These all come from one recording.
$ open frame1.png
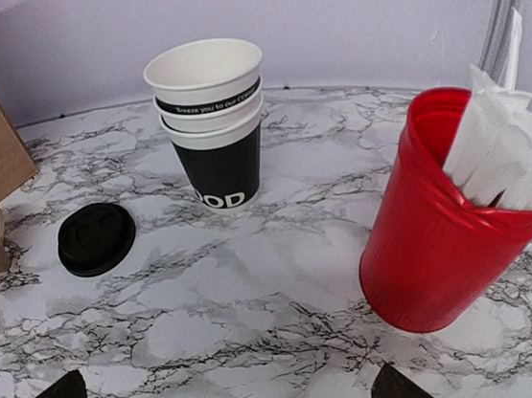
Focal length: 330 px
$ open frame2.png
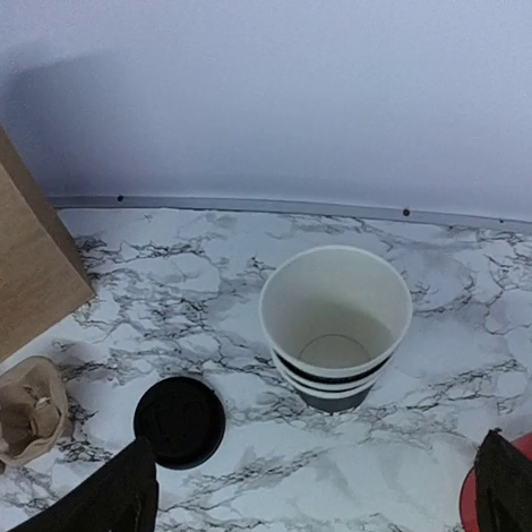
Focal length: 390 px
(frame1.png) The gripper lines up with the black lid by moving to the left.
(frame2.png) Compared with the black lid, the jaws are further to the right in the image.
